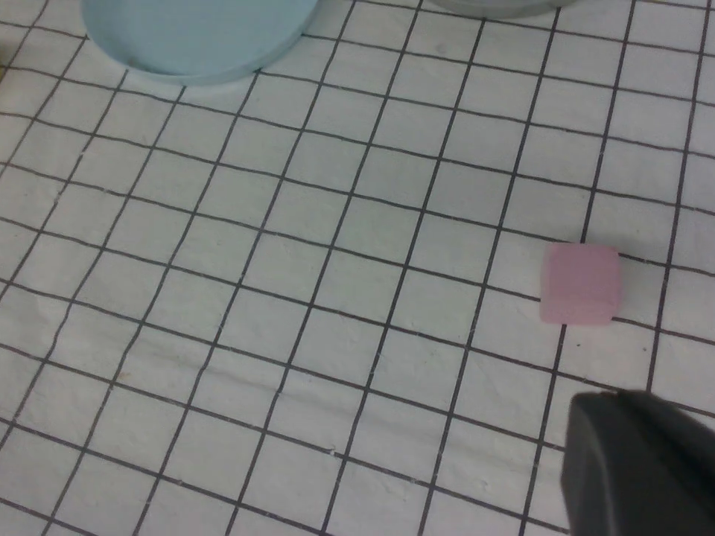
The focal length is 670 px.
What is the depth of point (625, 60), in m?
0.45
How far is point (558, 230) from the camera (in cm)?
40.8
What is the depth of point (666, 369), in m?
0.36
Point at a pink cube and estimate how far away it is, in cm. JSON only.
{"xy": [580, 284], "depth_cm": 35.5}
